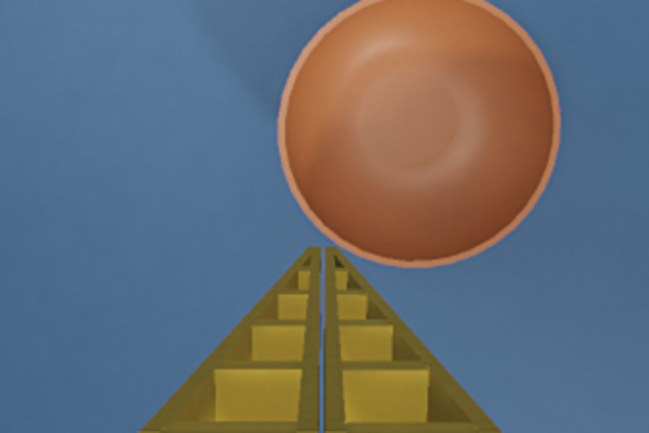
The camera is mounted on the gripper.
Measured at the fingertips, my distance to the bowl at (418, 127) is 7 in.
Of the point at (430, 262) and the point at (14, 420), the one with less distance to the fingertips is the point at (430, 262).
